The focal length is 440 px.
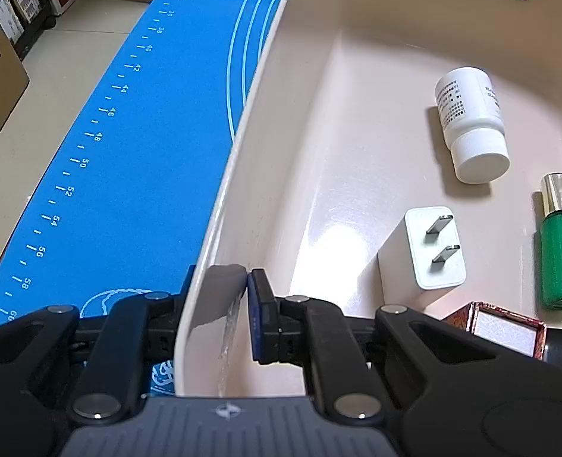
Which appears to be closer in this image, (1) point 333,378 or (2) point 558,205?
(1) point 333,378

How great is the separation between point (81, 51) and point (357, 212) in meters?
0.86

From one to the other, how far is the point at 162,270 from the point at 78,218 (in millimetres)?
57

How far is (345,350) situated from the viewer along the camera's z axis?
8.0 centimetres

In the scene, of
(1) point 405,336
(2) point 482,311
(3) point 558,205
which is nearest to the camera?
(1) point 405,336

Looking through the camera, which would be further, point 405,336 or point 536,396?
point 405,336

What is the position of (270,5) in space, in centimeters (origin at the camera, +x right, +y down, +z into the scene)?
(-0.5, -16.4, 30.0)

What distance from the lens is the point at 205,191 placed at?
0.23 metres

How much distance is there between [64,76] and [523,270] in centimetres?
89.9

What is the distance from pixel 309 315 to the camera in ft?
0.32

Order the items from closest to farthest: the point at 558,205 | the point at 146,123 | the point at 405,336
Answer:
the point at 405,336 < the point at 558,205 < the point at 146,123

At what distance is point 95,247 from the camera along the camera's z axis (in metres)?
0.21

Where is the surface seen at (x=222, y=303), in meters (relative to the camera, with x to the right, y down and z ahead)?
(-0.015, 0.020, 0.115)

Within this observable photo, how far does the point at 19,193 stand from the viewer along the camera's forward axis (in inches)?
27.34

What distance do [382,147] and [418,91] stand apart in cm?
5.3

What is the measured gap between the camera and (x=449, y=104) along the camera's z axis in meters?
0.23

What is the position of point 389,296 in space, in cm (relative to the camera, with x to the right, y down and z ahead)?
(5.0, 3.2, 19.9)

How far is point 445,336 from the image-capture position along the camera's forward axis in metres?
0.08

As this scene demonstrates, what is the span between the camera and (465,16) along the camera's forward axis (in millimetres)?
253

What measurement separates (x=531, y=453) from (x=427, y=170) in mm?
208

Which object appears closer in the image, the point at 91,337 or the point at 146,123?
the point at 91,337

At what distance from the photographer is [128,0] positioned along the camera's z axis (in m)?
0.92

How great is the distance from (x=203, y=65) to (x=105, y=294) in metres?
0.16
